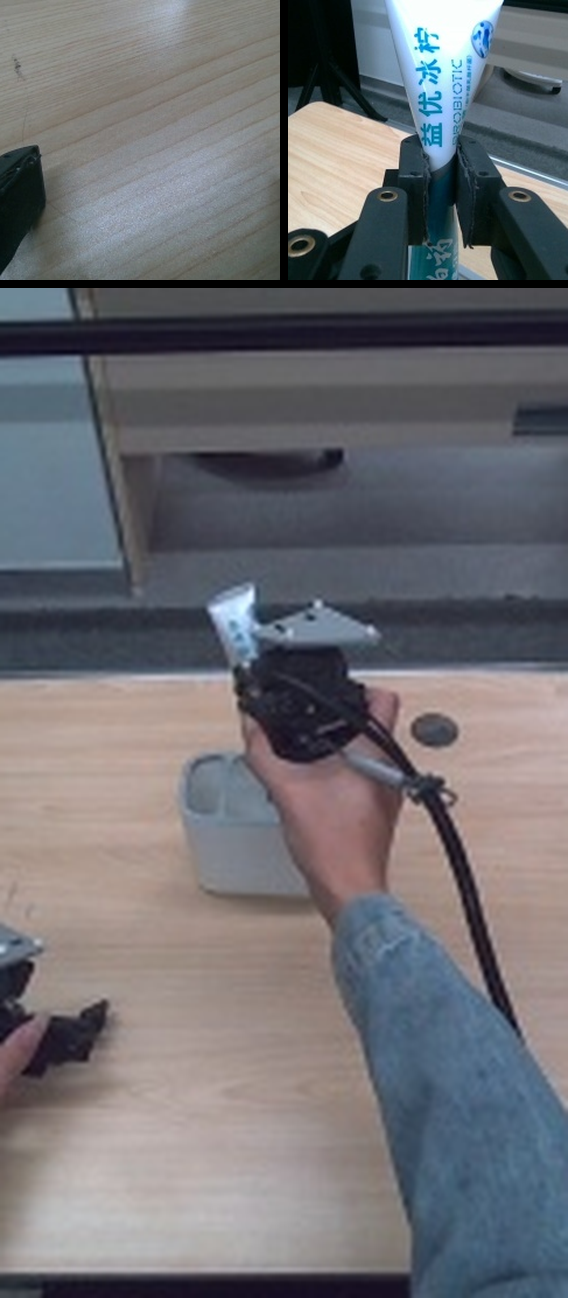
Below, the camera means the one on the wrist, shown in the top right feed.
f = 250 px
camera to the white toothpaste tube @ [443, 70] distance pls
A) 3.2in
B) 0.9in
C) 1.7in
A)
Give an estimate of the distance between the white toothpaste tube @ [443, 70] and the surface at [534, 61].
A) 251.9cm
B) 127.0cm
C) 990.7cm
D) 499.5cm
B)
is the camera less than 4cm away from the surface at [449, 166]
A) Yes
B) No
B)
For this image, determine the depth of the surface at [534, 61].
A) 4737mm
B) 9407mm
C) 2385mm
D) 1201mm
D)
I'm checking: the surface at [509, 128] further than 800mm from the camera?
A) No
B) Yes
B)
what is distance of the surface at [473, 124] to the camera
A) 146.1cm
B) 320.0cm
A)
